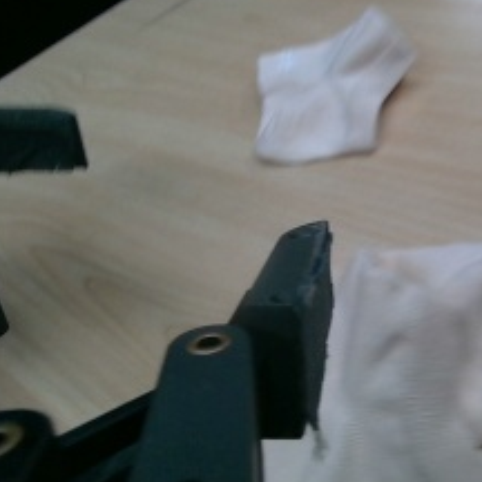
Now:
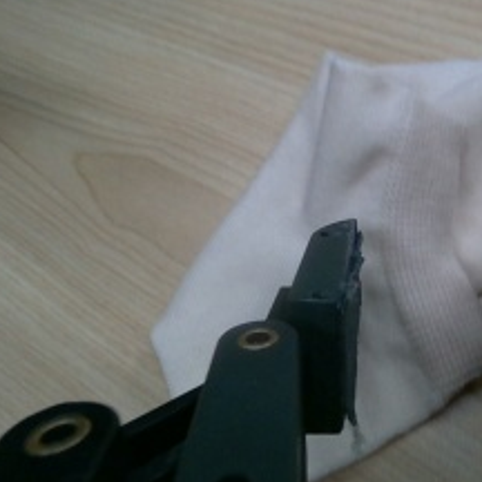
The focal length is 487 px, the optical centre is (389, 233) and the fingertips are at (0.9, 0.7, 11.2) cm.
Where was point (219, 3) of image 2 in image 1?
[275, 196]
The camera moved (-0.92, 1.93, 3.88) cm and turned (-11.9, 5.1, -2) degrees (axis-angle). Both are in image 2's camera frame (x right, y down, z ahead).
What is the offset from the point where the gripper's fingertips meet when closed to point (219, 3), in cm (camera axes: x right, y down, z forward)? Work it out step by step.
Same point in image 1: (275, 196)
Lens distortion: small
Corrected for the turn = (275, 196) rotated by (11.9, -5.1, 2) degrees = (226, 84)
Parallax in y = 84 - 3 = 81 px
Pixels from centre = 84 - 233 = -149 px
Depth = (focal length * move down - pixels from centre * move ahead) / parallax = (487 * 1.93 - (-149) * 3.88) / 81 = (939.91 - (-578.12)) / 81 = 1518.03 / 81 = 18.7 cm
Right of the camera = (x - centre x) * depth / focal length = (219 - 389) * 18.7 / 487 = -6.5 cm
Down from the camera = (y - centre y) * depth / focal length = (3 - 233) * 18.7 / 487 = -8.8 cm
Offset = (right, down, depth) - fingertips = (-6.5, -8.8, 18.7) - (0.9, 0.7, 11.2) = (-7.4, -9.5, 7.5) cm
Between the fingers? no
